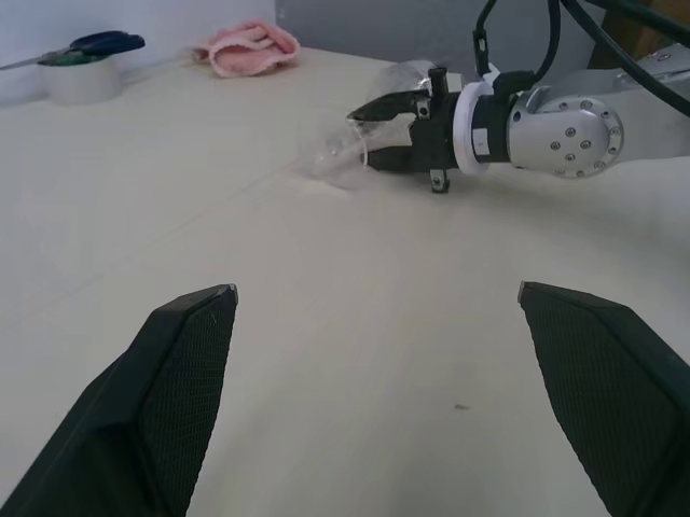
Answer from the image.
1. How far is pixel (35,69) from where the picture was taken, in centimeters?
50.4
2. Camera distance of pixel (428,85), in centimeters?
30.4
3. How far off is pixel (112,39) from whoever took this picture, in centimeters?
52.7
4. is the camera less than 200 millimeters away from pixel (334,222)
No.
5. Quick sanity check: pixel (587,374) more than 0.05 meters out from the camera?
Yes.
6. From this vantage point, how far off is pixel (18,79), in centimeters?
49.6
